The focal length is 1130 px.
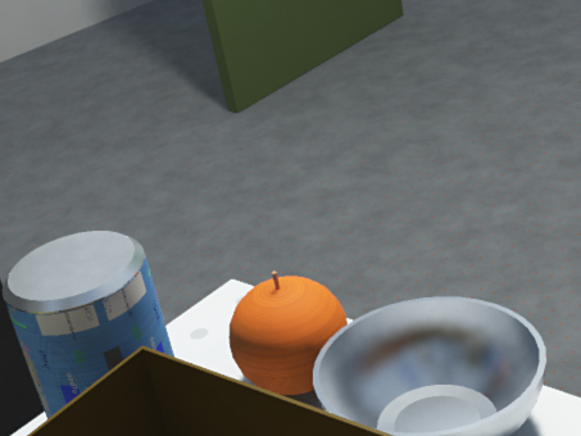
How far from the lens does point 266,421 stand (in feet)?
1.658

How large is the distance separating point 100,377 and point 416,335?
0.553 feet

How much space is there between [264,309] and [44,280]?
116 millimetres

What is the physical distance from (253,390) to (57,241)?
153mm

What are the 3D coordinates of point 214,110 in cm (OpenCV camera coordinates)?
(-18.4, -26.0, 272.9)

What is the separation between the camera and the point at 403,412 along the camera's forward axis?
0.582 m

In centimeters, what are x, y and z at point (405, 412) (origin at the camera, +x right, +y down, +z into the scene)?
(5.9, 9.9, 58.2)

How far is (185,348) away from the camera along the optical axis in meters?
0.679

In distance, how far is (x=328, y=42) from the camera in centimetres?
286.7

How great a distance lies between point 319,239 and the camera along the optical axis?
2.074 metres

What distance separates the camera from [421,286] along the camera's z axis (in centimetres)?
187.1

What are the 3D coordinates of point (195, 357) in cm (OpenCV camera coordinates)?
(-5.6, 8.3, 66.8)

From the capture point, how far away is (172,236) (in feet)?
7.201

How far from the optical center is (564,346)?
5.442 ft

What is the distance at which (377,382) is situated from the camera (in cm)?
59.4
